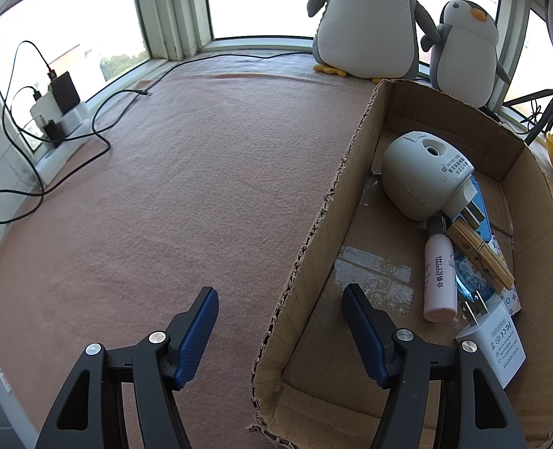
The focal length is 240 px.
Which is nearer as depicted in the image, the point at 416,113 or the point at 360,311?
the point at 360,311

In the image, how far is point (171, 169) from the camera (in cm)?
19.6

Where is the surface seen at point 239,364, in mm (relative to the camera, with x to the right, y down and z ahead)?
(-20, 74, 108)

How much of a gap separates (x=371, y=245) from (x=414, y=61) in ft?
1.120

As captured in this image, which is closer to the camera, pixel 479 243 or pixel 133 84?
pixel 479 243

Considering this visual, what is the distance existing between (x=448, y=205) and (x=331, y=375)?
0.384ft

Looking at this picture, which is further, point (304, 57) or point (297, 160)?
point (304, 57)

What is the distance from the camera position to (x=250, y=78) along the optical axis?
306 millimetres

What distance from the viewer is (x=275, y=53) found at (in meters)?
0.391

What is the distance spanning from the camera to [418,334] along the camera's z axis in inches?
4.11

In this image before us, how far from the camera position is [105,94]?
31.8 centimetres

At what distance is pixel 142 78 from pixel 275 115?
36.9 cm

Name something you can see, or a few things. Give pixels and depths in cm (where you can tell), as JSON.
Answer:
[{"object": "pink tube", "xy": [440, 277], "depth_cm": 10.4}, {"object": "cardboard box", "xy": [319, 218], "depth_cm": 8.4}, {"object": "white charger", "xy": [494, 341]}, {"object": "wooden clothespin", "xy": [481, 255], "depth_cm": 10.1}]

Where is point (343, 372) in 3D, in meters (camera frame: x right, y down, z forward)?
(0.034, 0.075, 0.099)

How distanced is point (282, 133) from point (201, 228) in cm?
12.2

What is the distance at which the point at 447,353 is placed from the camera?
0.194ft

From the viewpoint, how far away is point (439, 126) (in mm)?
178

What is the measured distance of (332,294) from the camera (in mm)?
124
